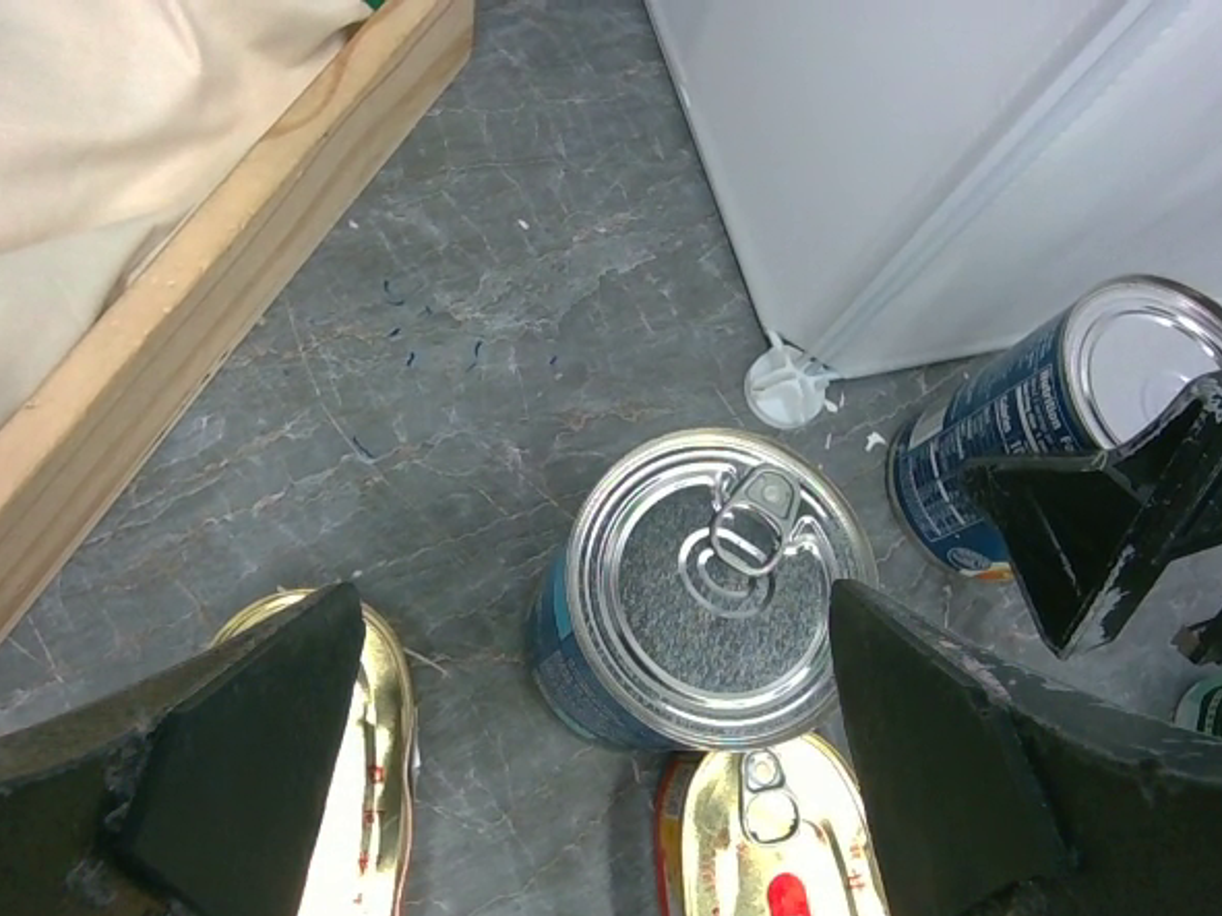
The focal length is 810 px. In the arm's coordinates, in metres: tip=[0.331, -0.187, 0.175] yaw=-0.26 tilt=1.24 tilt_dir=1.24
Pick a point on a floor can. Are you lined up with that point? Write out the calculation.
Floor can: at (1103, 367)
Going straight down, the gripper lands at: (508, 696)
Error right in the picture ~ 0.178 m
Error up in the picture ~ 0.095 m
Picture right, in the arm's axes = (cos(yaw), sin(yaw)) = (cos(-0.26), sin(-0.26)) = (0.966, -0.257)
Picture up, in the arm's axes = (-sin(yaw), cos(yaw)) = (0.257, 0.966)
Move = error right * picture right + error up * picture up = 0.178 * (0.966, -0.257) + 0.095 * (0.257, 0.966) = (0.196, 0.046) m
Goal = tip + move = (0.331, -0.187) + (0.196, 0.046) = (0.527, -0.141) m
Length of the move = sqrt(0.196**2 + 0.046**2) = 0.201 m
Lined up (within 0.02 m)? 0.201 >= 0.02, so no
